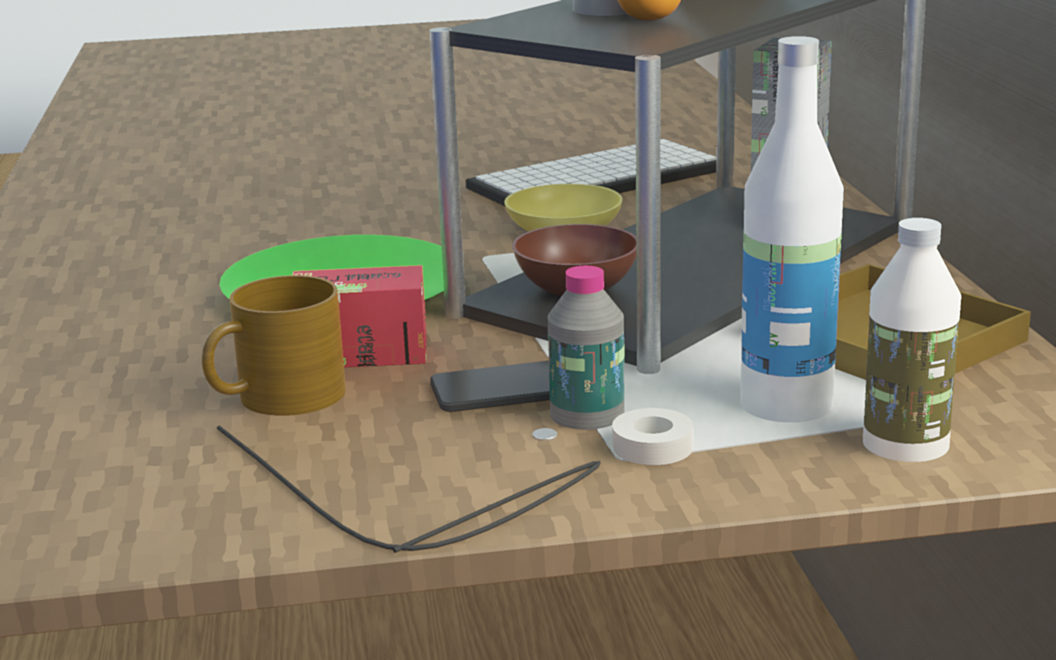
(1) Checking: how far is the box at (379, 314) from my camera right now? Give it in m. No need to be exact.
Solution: Roughly 1.4 m from the viewpoint.
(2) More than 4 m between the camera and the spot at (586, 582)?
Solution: no
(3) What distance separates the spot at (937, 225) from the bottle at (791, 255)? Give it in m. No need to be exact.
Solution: 0.1 m or so.
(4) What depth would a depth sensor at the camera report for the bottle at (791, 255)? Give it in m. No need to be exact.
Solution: I'd say 1.2 m.
